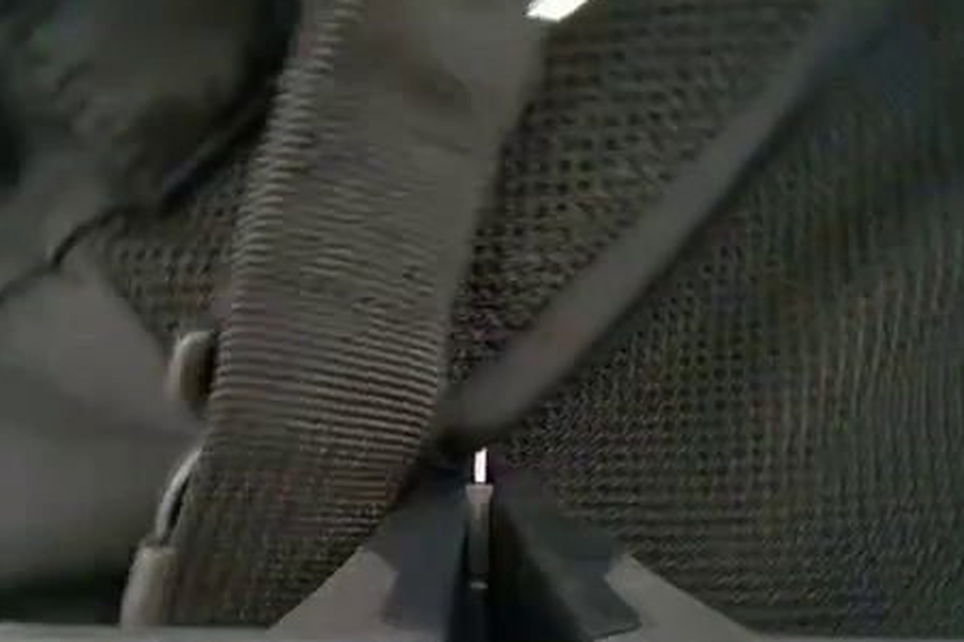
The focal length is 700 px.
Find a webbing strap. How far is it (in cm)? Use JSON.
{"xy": [399, 97], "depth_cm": 10.1}
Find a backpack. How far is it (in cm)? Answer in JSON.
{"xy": [414, 373], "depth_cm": 10.7}
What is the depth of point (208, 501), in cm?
9.7
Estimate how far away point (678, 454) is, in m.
0.126
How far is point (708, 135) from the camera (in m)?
0.117
